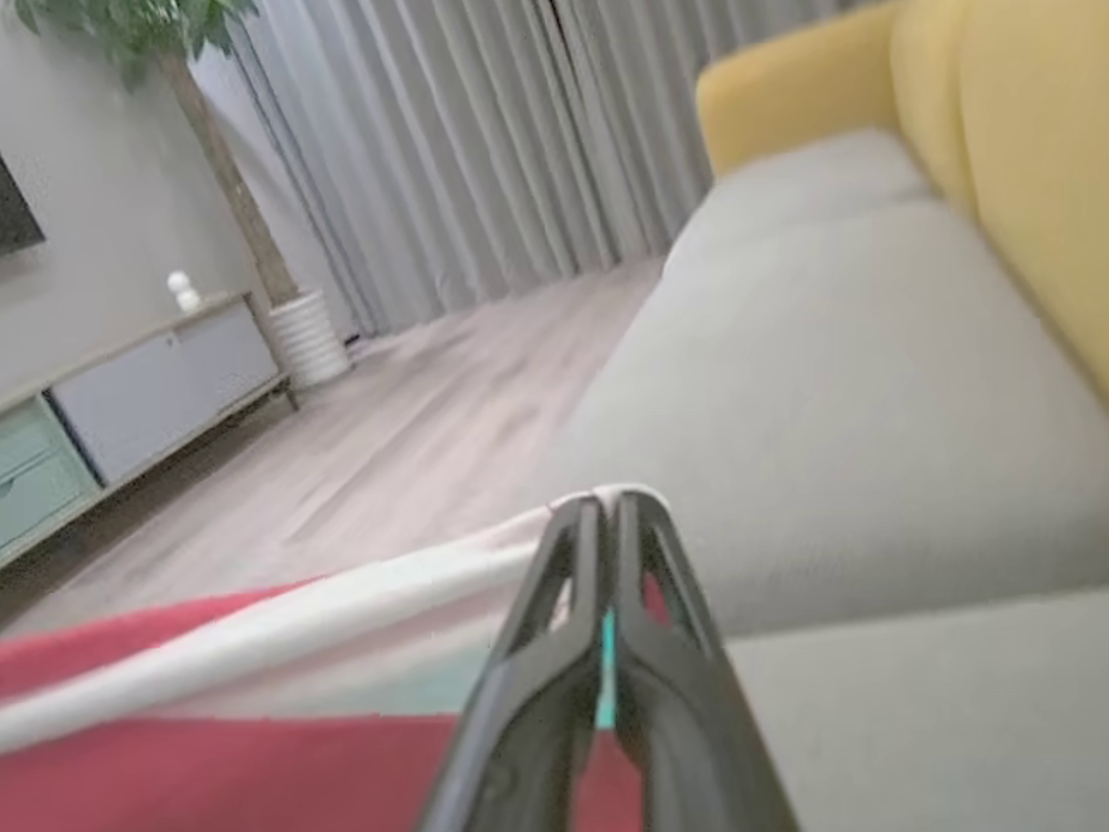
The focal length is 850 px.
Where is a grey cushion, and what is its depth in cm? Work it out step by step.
Location: (841, 397)
Endpoints: (541, 459), (1083, 381)
Apparent size = √((1083 - 541)² + (459 - 381)²) = 548 px
Actual size ≈ 53.4 cm
Depth = focal length · actual size / apparent size = 850 · 53.4 / 548 = 82.8 cm
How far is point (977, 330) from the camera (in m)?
0.853
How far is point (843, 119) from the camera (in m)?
2.565
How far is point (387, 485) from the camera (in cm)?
215.6
